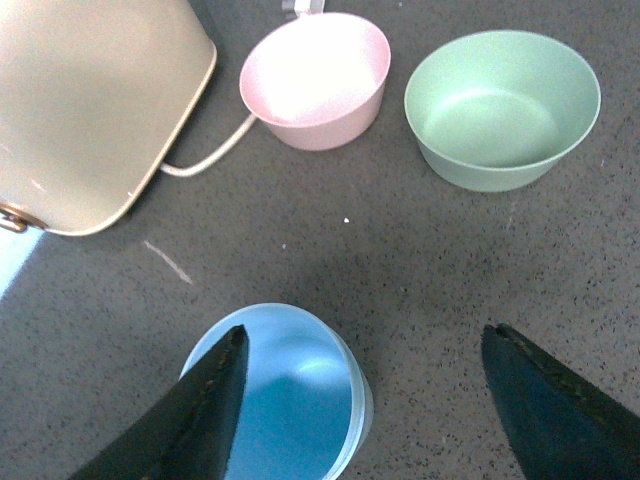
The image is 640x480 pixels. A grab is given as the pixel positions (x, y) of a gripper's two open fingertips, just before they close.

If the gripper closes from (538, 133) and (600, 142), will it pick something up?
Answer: Yes

